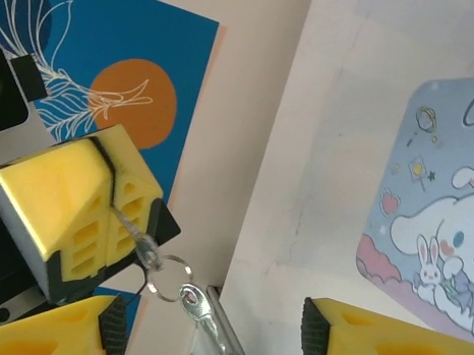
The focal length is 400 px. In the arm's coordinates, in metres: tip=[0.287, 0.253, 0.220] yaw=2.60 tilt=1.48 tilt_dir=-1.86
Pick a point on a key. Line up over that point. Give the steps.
Key: pixel (135, 234)
Going straight down, the gripper lands: right of the image
Offset right in the image ≈ -0.046 m
Offset up in the image ≈ 0.054 m
Image right, in the arm's axes = (cos(yaw), sin(yaw)) = (cos(2.60), sin(2.60)) = (-0.857, 0.516)
Image up, in the arm's axes = (-sin(yaw), cos(yaw)) = (-0.516, -0.857)
Move = offset right * image right + offset up * image up = -0.046 * (-0.857, 0.516) + 0.054 * (-0.516, -0.857) = (0.012, -0.070) m
New position = tip + move = (0.287, 0.253) + (0.012, -0.070) = (0.299, 0.183) m
Distance to move = sqrt(0.012^2 + (-0.070)^2) = 0.071 m
Lined up to begin with (within 0.02 m)? 0.071 >= 0.02, so no
